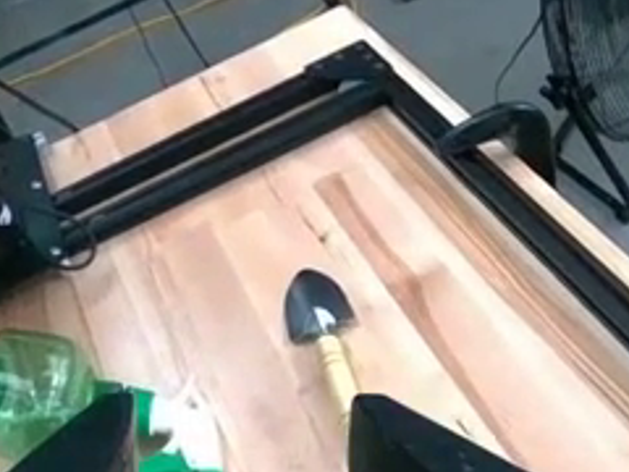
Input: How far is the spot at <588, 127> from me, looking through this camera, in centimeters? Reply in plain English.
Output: The spot at <588, 127> sits about 176.6 cm away.
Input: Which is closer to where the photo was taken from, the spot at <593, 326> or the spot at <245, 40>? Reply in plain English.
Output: That's the spot at <593, 326>.
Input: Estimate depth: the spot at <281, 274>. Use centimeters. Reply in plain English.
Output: Close to 65.3 cm.
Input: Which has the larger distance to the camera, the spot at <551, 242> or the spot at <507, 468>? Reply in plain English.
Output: The spot at <551, 242>, it's more distant.
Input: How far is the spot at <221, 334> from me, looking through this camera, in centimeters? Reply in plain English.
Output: 62.3 cm.
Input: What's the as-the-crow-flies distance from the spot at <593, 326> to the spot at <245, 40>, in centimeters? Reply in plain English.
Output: Around 235.0 cm.
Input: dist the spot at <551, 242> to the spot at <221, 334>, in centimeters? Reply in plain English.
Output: Somewhere around 23.7 cm.
